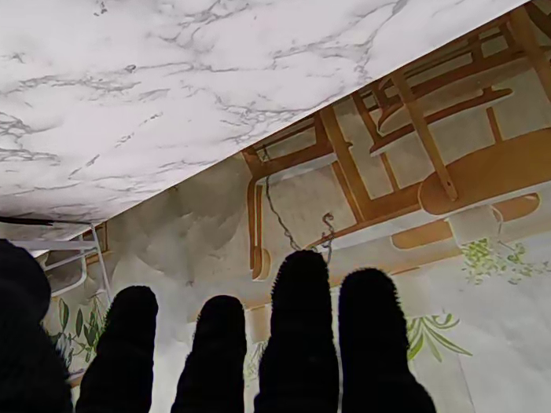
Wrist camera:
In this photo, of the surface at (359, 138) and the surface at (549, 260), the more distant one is the surface at (359, 138).
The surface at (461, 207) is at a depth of fifty-three centimetres.
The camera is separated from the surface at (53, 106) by twenty-four centimetres.
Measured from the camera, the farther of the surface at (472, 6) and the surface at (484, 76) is the surface at (484, 76).
